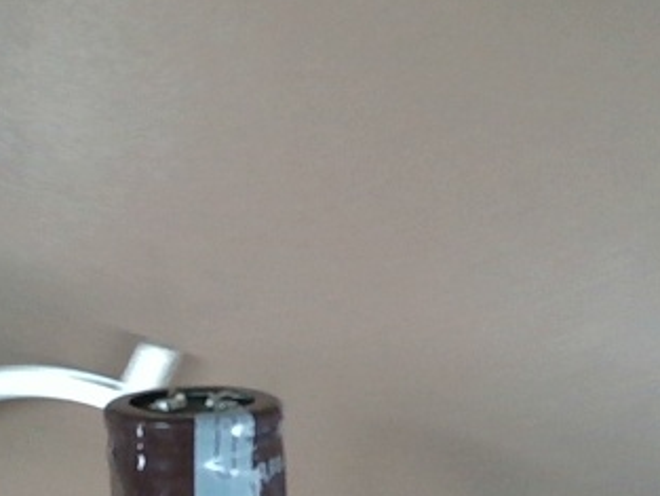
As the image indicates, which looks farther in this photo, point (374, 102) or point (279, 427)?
point (374, 102)

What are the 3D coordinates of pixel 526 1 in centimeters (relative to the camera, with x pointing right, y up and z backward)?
(6.4, 8.0, -28.6)

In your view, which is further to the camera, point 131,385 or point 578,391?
point 578,391

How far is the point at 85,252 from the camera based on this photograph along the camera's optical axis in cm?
27.7

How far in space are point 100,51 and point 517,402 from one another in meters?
0.186

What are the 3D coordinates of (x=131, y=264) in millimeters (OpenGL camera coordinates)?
(-69, -6, -278)

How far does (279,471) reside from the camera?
0.130 metres

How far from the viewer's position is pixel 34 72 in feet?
0.911

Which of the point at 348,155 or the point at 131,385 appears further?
the point at 348,155

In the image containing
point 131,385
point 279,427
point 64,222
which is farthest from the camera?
point 64,222

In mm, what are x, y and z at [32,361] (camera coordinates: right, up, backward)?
(-104, -40, -276)

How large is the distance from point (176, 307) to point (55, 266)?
44mm

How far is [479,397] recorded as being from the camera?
28.4cm

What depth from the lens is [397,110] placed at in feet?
0.931

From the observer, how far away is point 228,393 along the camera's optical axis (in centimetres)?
14.0

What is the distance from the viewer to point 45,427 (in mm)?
275

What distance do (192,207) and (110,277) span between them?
0.037 m

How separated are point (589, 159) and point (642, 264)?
0.131 ft

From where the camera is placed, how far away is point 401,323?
283 millimetres

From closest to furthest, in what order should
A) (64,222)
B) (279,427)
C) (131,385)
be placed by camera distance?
(279,427) < (131,385) < (64,222)

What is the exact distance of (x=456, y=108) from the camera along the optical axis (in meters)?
0.285

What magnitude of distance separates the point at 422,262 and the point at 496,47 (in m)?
0.075

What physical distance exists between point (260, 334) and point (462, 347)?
69 millimetres
